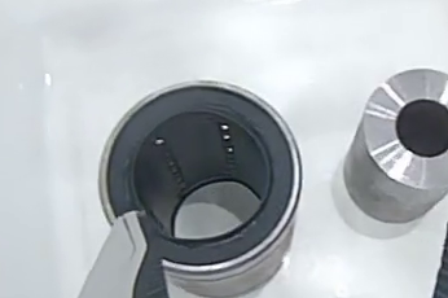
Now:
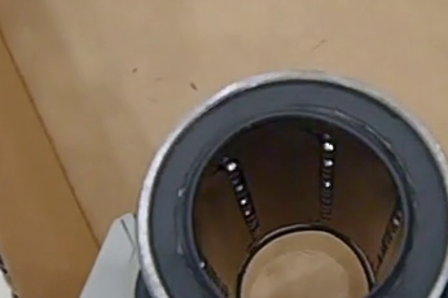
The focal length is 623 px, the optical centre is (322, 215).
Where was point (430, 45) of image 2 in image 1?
out of view
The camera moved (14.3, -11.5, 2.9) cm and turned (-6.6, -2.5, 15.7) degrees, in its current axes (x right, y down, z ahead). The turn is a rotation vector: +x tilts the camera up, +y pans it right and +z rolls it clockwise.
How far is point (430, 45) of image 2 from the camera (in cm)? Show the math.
In image 1: out of view, so can't triangulate
Estimated depth ≈ 20.1 cm
